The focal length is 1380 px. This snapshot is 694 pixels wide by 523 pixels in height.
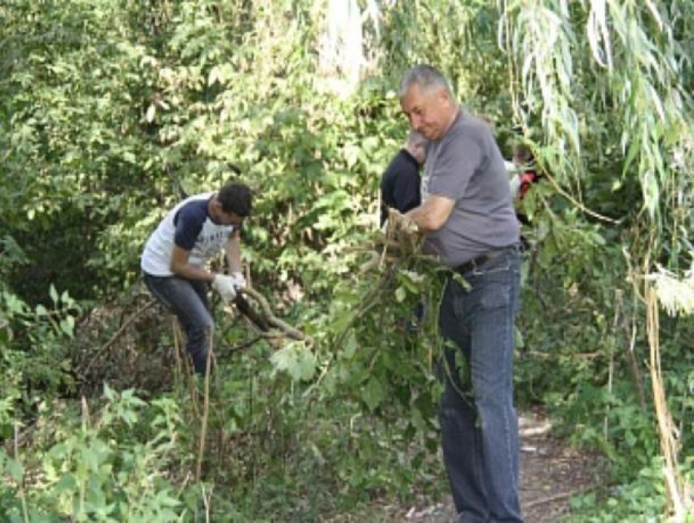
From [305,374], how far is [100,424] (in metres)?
0.83

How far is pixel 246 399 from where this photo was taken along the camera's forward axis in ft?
20.7

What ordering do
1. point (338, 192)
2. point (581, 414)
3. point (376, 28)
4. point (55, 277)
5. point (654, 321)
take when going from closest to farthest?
point (376, 28) < point (654, 321) < point (581, 414) < point (338, 192) < point (55, 277)

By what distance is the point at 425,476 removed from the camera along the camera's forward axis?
21.5 ft

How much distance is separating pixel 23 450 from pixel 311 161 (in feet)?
15.1

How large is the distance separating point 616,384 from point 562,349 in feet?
3.62

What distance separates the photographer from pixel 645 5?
211 inches

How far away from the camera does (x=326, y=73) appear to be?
35.7 ft

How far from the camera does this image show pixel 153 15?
12148mm

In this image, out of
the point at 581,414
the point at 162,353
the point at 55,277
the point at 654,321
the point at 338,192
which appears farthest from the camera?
the point at 55,277

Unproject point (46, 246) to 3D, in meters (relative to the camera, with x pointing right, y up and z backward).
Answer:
(-2.73, 0.13, -12.47)

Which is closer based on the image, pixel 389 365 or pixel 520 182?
pixel 389 365

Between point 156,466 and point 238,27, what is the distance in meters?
6.98

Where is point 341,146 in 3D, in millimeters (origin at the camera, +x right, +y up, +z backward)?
(-42, 901, -10766)

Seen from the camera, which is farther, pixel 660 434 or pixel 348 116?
pixel 348 116

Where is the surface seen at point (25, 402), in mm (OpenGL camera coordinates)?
(-1520, -668, -6512)

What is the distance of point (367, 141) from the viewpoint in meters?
10.6

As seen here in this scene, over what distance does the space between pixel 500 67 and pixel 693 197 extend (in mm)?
4280

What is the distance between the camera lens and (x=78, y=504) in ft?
13.8

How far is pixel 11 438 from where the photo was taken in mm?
5996

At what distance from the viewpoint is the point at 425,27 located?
8.71 meters

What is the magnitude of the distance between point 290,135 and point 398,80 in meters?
1.23

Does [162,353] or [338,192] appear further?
[338,192]
